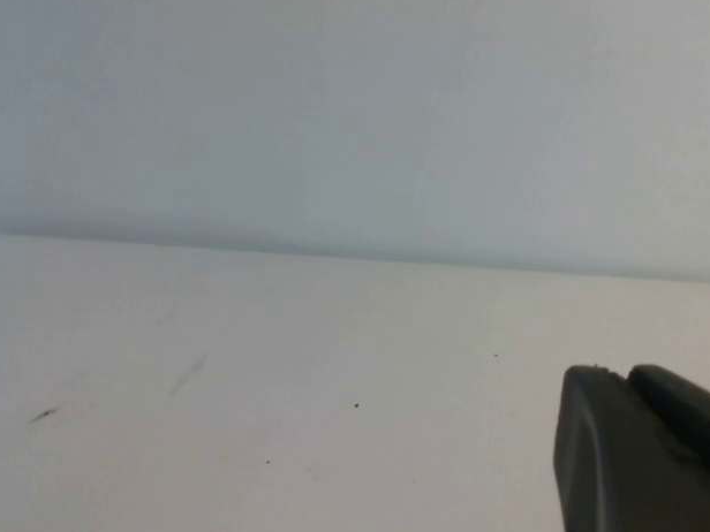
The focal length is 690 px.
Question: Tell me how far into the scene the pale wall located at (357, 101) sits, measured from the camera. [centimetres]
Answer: 69.7 centimetres.

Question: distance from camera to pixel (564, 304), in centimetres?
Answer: 66.8 centimetres.

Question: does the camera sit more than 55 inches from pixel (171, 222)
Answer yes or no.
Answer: No.

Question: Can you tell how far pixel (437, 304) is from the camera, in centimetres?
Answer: 66.4 centimetres.

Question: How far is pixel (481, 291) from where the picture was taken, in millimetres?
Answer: 693 millimetres.

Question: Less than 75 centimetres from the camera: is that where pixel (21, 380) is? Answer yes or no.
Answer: Yes.

